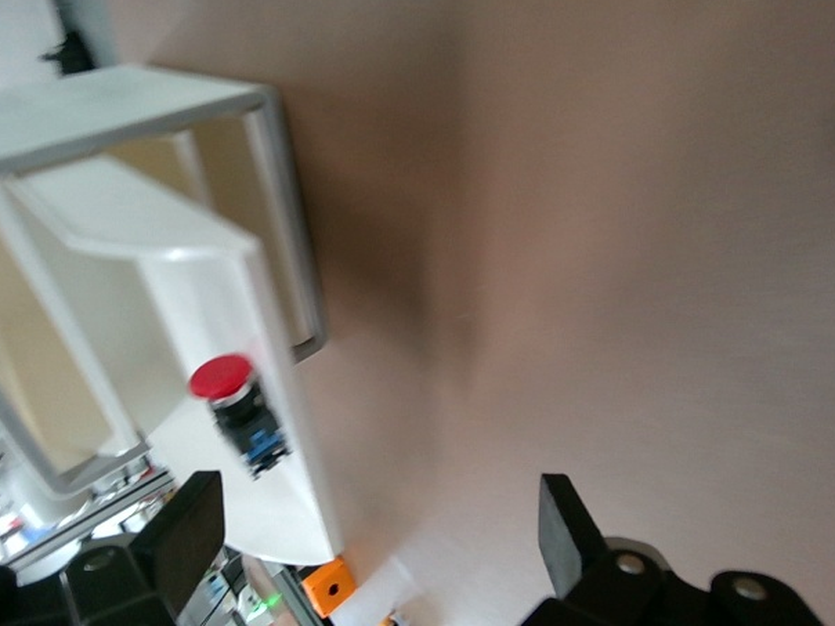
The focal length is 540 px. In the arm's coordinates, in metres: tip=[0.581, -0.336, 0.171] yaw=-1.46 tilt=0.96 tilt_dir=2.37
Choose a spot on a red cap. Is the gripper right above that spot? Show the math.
Red cap: at (221, 376)
Where the gripper would land: (656, 280)
Offset right in the picture ~ -0.187 m
Offset up in the picture ~ -0.091 m
Picture right, in the arm's axes = (cos(yaw), sin(yaw)) = (cos(-1.46), sin(-1.46)) = (0.111, -0.994)
Picture up, in the arm's axes = (-sin(yaw), cos(yaw)) = (0.994, 0.111)
Move = offset right * picture right + offset up * picture up = -0.187 * (0.111, -0.994) + (-0.091) * (0.994, 0.111) = (-0.111, 0.176) m
Goal = tip + move = (0.581, -0.336) + (-0.111, 0.176) = (0.470, -0.160) m
Distance to move = sqrt((-0.111)**2 + 0.176**2) = 0.208 m
Lined up (within 0.02 m)? 0.208 >= 0.02, so no
